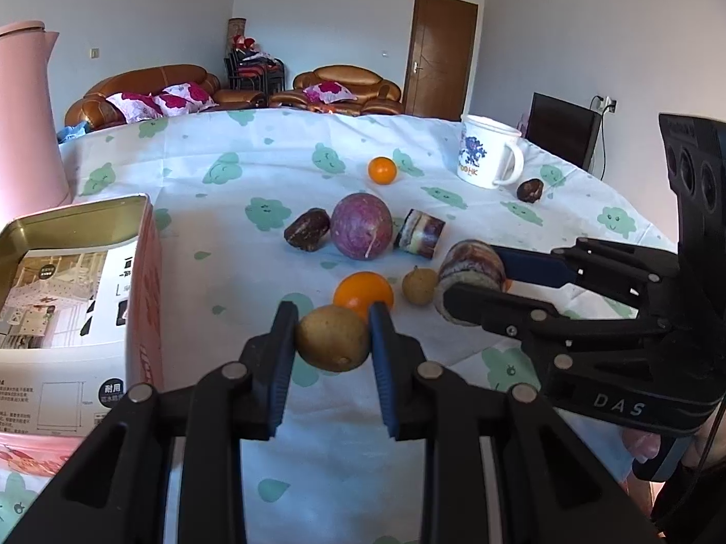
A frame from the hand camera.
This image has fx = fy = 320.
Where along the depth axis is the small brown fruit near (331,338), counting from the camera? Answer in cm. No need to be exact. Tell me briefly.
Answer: Looks like 10 cm.
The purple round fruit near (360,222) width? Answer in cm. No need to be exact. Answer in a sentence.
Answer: I'd say 5 cm.
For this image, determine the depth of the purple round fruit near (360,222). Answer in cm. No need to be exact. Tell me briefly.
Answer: 22 cm or so.
